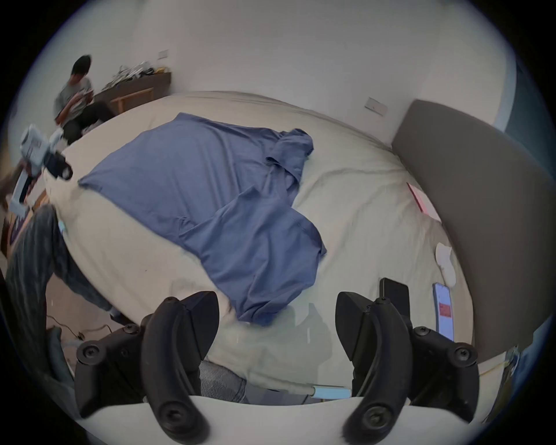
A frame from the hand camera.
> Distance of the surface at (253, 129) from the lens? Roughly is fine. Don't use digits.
forty-seven centimetres
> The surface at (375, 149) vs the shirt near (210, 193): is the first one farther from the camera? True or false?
true
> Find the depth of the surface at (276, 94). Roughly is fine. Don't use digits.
one hundred eight centimetres
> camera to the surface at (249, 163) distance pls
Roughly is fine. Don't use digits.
thirty-seven centimetres
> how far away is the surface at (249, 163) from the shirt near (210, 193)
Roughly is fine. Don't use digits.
thirteen centimetres
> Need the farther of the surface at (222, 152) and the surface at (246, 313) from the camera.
the surface at (222, 152)
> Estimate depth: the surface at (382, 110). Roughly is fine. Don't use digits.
ninety-two centimetres
